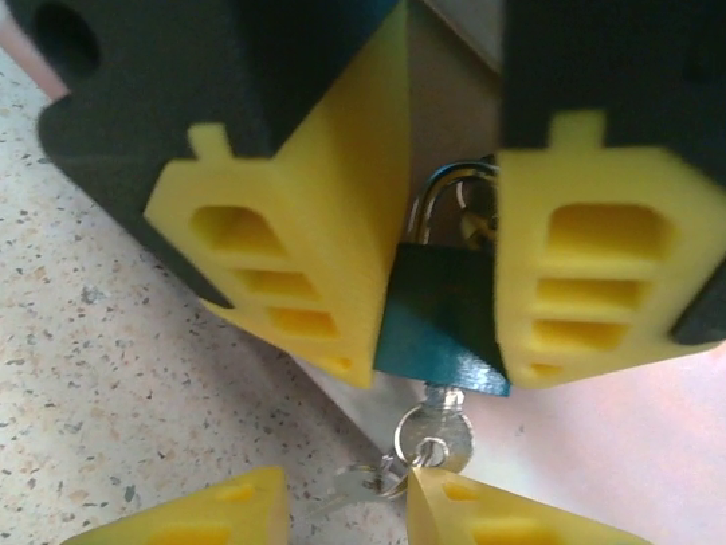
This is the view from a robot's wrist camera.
1. What's the camera depth reading for the point at (14, 351)?
6.3 in
2. Tell me the distance between the camera and the point at (329, 520).
7.8 in
3. distance from camera to the point at (322, 355)?
3.3 in
4. Camera-to-point at (224, 352) range?
8.3 in
5. Find the distance between the point at (159, 373) and the point at (322, 355).
5.0 in
6. Which is nearest the camera out of the point at (183, 521) and the point at (159, 373)?
the point at (183, 521)
7. Checking: how far is the point at (210, 44) from my camera right now?
1.5 in
